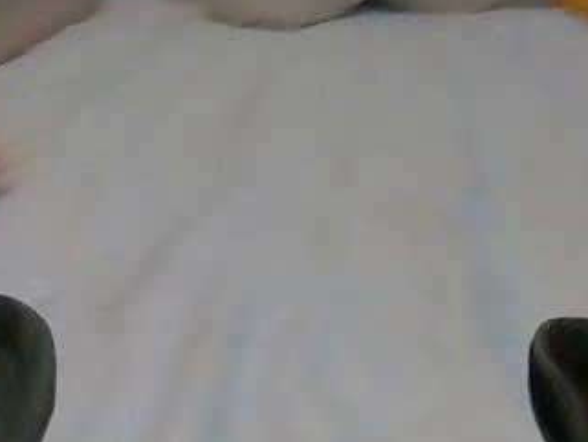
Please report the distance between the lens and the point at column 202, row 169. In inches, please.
22.9 in
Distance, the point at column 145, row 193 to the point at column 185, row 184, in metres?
0.032 m
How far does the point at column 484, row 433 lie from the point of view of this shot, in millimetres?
326 mm
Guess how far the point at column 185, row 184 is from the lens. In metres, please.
0.557 m
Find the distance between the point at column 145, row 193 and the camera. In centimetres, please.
54.2 cm
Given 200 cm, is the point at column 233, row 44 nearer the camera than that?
Yes
